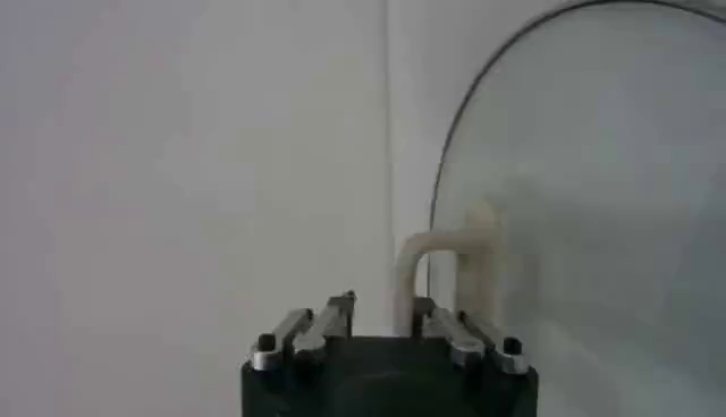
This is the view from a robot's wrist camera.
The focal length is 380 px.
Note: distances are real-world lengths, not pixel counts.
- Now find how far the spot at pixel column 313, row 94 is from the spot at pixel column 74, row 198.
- Roughly 30.6 cm.
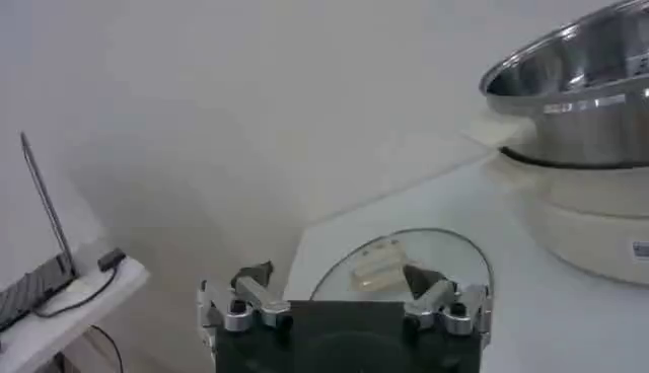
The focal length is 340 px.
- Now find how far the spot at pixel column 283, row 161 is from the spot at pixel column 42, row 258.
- Roughly 84.8 cm.
